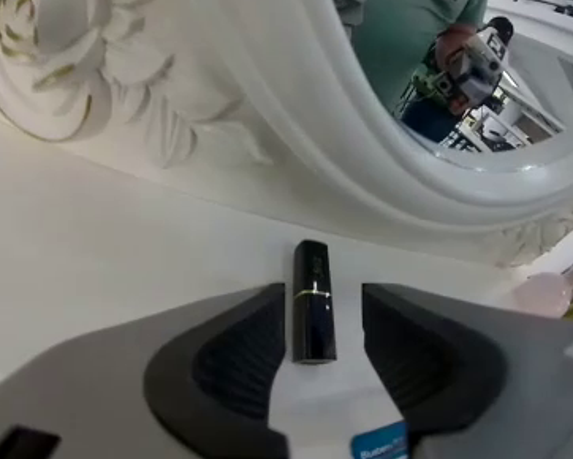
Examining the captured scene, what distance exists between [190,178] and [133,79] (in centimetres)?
6.8

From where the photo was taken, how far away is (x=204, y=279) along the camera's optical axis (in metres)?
0.14

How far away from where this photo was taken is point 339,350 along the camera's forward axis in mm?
151

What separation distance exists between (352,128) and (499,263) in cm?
34.8

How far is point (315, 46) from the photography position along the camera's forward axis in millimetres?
72

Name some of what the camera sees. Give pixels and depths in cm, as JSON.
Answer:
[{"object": "black lipstick tube", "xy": [314, 303], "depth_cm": 14.1}]

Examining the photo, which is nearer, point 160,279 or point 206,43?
point 206,43

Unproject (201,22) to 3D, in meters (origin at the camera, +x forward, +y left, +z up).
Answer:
(0.069, 0.036, 0.076)

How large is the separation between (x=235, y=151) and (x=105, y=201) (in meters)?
0.09

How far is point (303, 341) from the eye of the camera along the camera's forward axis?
0.436ft

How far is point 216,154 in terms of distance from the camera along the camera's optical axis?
0.13m

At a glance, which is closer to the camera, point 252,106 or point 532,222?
point 252,106

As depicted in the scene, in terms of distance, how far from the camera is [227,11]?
6.3cm

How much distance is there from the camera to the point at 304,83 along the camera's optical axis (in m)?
0.09

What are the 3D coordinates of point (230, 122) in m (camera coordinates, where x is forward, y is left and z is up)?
(0.115, 0.031, 0.054)

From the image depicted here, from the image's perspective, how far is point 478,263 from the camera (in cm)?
27.3

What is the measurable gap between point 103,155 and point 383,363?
0.613 ft

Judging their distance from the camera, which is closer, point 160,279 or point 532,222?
point 160,279
